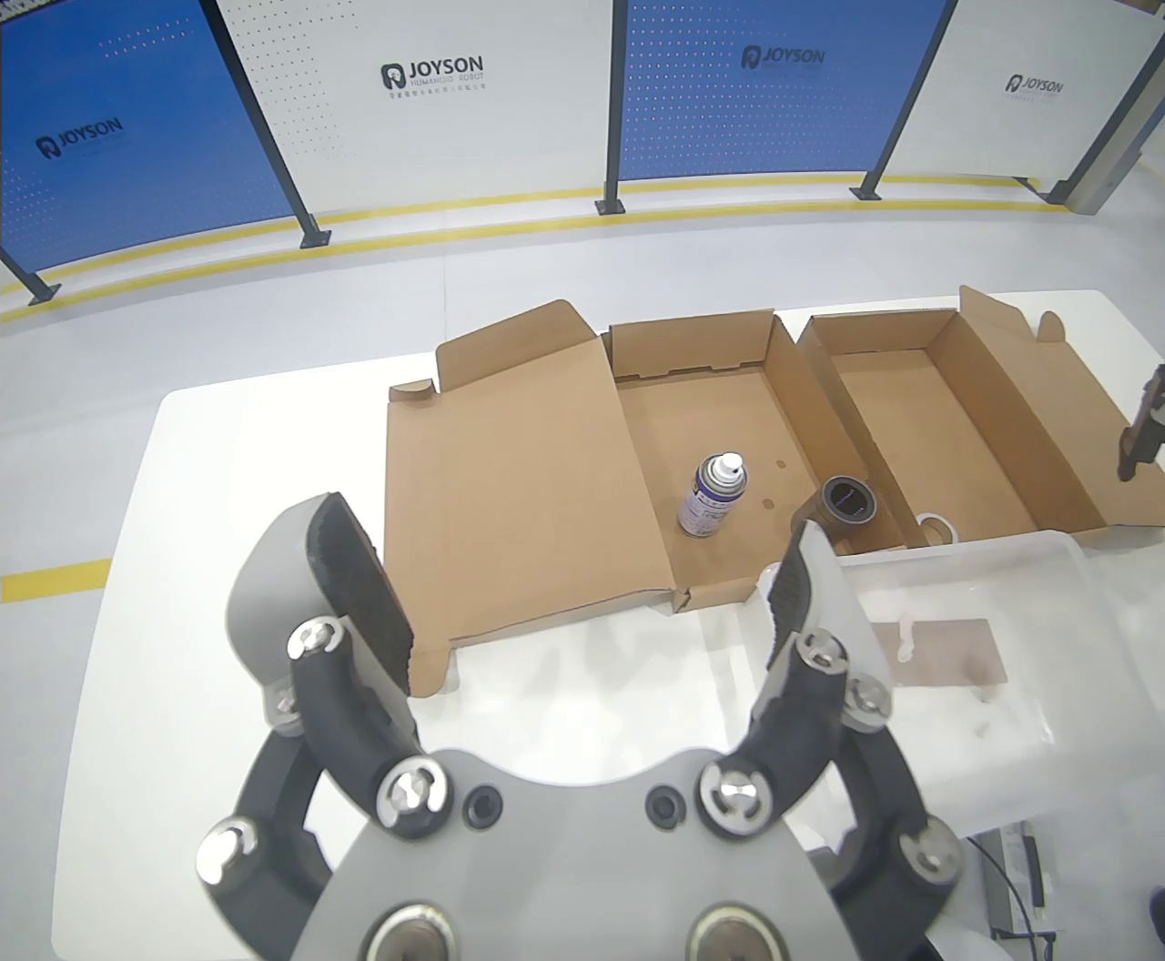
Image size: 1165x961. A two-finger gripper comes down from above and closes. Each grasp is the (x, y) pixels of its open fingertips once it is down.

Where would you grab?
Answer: [[680, 474], [757, 496]]

